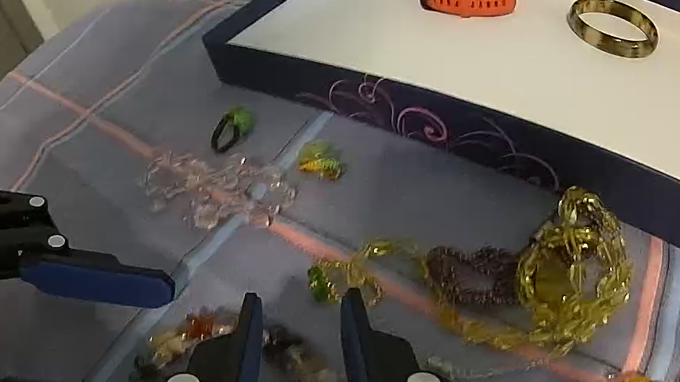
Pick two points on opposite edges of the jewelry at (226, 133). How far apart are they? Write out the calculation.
Physical span ≈ 2.7 cm
Opposite edges: (212, 148), (250, 110)
Span in pixels = √((250 − 212)² + (148 − 110)²) = 54 px
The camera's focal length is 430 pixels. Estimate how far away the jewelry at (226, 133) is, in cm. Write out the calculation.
Depth = focal length × physical span ÷ span in pixels = 430 × 2.7 ÷ 54 = 21.5 cm
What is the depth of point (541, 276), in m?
0.123
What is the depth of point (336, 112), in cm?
20.7
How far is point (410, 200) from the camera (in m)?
0.163
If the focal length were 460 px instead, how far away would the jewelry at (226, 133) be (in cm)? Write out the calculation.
Depth = focal length × physical span ÷ span in pixels = 460 × 2.7 ÷ 54 = 23.0 cm
